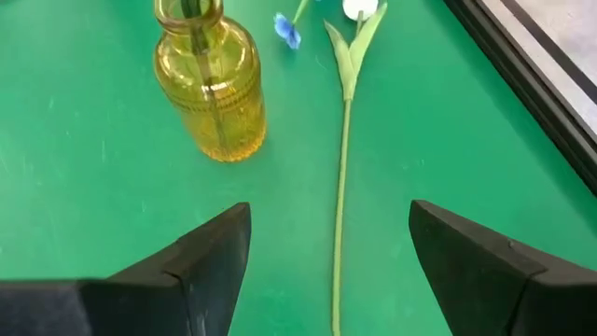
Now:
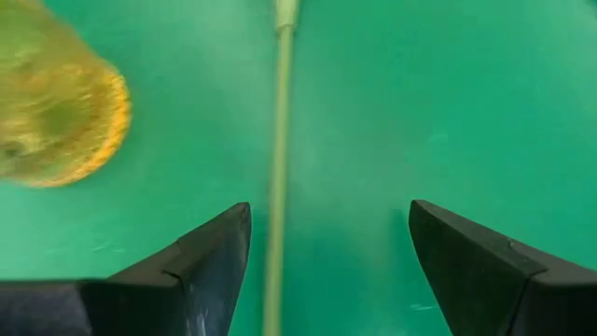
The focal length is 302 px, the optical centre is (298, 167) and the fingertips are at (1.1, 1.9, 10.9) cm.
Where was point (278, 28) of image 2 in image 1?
[345, 99]
